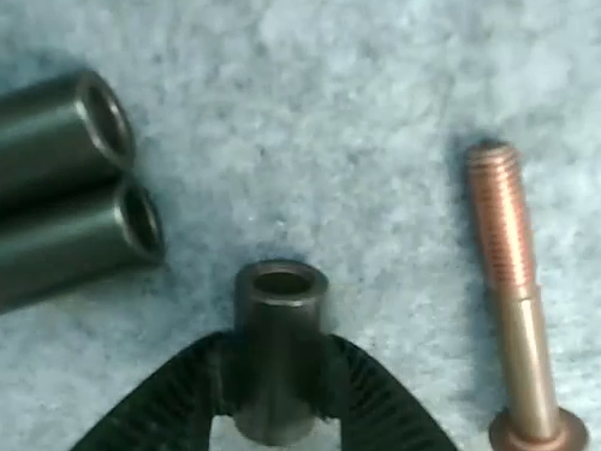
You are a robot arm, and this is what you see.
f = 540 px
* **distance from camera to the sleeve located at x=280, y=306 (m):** 0.098
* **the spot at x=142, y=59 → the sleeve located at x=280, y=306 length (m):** 0.049
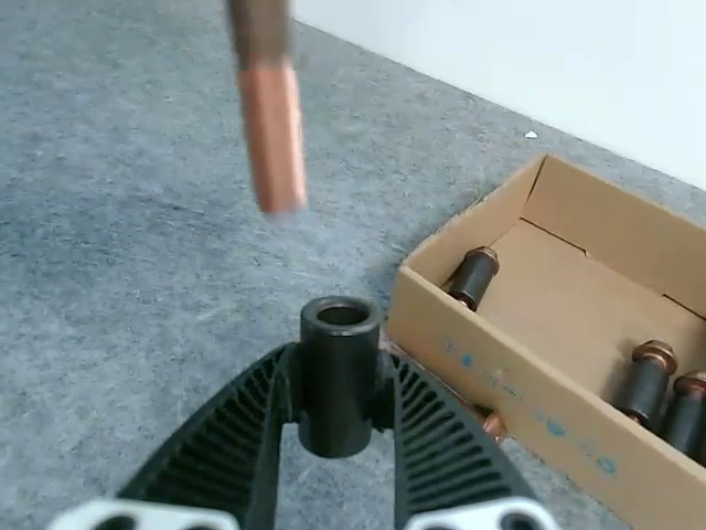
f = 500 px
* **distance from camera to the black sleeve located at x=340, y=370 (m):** 0.108
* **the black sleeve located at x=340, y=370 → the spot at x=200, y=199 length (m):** 0.253
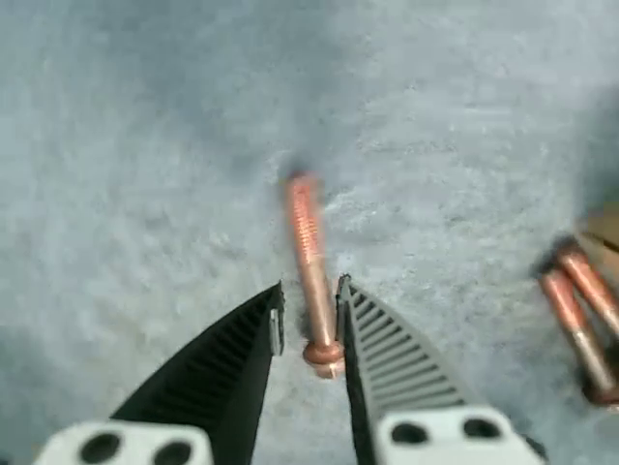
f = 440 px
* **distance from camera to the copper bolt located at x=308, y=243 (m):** 0.161
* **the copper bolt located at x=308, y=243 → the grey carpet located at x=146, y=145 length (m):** 0.065
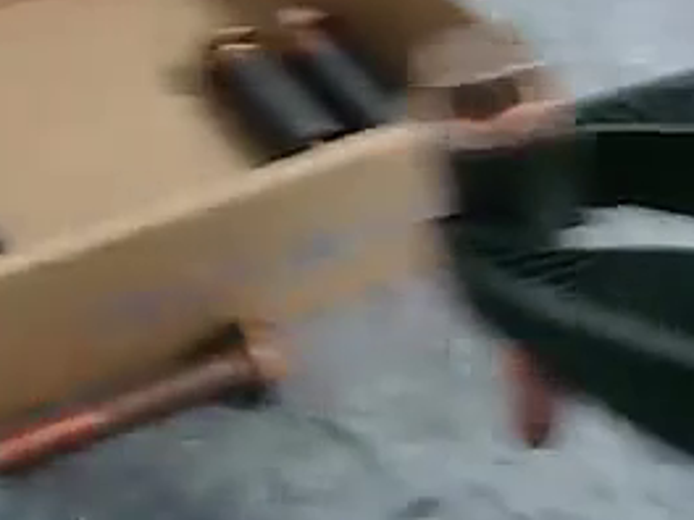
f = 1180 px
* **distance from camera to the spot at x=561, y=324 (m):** 0.148
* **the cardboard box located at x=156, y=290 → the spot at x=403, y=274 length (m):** 0.075
